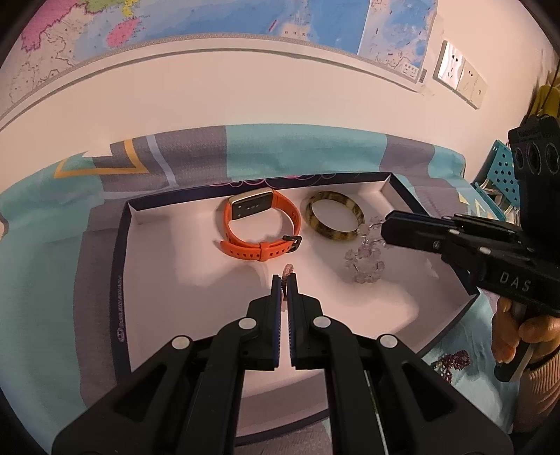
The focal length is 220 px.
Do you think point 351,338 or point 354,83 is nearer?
point 351,338

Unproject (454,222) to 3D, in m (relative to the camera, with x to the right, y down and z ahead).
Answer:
(0.133, -0.002, 0.126)

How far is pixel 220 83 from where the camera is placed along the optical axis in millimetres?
191

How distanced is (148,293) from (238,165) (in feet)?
0.589

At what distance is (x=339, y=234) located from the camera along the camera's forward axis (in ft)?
0.626

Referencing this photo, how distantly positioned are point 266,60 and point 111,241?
0.244m

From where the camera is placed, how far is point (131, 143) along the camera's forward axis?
187mm

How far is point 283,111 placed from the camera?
0.799ft

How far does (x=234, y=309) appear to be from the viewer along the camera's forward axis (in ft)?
0.460

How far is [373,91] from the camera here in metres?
0.249

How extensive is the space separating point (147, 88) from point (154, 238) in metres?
0.161

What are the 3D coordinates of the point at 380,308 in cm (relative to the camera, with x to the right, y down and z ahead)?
(8.2, 6.9, 15.6)

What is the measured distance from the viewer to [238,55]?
0.567 feet

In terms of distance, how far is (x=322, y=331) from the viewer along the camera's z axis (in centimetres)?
7.3

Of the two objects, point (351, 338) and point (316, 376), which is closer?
point (351, 338)

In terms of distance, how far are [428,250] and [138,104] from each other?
29.5 centimetres

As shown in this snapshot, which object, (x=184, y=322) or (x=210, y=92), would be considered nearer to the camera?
(x=184, y=322)
